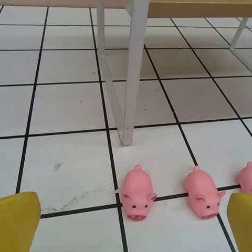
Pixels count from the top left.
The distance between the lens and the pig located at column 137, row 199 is 19 cm.
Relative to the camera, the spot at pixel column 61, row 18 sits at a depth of 47 cm.
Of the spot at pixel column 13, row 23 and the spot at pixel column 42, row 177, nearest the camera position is the spot at pixel column 42, row 177.
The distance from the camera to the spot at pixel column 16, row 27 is 43 cm.
